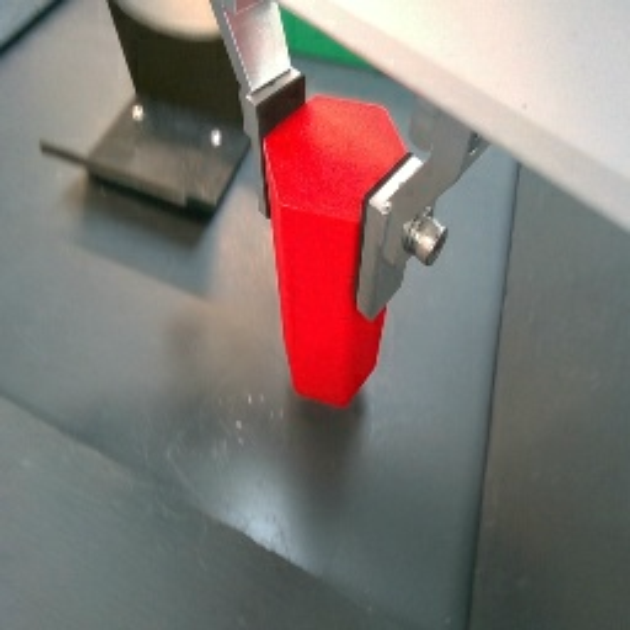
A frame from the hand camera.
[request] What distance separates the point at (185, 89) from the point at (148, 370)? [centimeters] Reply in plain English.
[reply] The segment joining the point at (185, 89) and the point at (148, 370) has a length of 18.6cm.
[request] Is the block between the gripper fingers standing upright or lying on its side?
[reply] upright
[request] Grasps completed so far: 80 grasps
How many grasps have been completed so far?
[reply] So far, 80 grasps have been completed.
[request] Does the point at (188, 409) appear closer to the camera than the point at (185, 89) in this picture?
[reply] Yep
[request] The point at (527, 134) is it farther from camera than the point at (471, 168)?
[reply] Nope
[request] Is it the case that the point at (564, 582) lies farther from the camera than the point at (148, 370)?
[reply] Nope
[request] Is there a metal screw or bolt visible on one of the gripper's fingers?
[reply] Yes, there is a shiny bolt on the right finger.
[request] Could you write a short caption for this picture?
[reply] A robot gripper holds a red hexagonal block over a dark gray surface.
